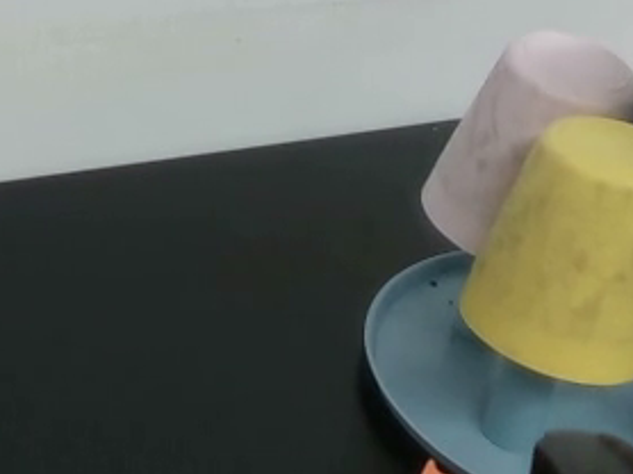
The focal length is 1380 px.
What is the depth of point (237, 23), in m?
0.752
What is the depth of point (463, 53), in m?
0.843
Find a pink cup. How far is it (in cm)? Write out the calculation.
Location: (554, 74)
Opposite edges: (423, 209), (607, 49)
Span in the image = √((607 − 423)² + (209 − 49)²) = 244 px
Physical span ≈ 10.4 cm
Distance from the camera = focal length × physical span / span in the image = 1380 × 10.4 / 244 = 58.8 cm
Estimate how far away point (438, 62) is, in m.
0.836
